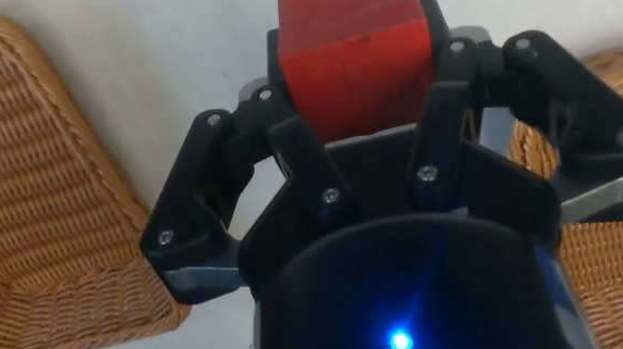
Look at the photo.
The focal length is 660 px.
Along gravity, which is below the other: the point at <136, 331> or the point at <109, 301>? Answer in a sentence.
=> It's the point at <109, 301>.
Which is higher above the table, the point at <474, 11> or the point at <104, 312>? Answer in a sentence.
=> The point at <104, 312> is higher.
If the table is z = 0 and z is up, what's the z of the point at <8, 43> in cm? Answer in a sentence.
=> It's 6.1 centimeters up.
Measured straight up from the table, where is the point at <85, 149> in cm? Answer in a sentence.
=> It's 6.2 centimeters up.
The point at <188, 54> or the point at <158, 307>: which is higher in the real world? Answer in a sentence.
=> The point at <158, 307> is higher.
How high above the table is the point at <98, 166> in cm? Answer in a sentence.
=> It's 6.2 centimeters up.
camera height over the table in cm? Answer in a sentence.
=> It's 40.7 centimeters up.
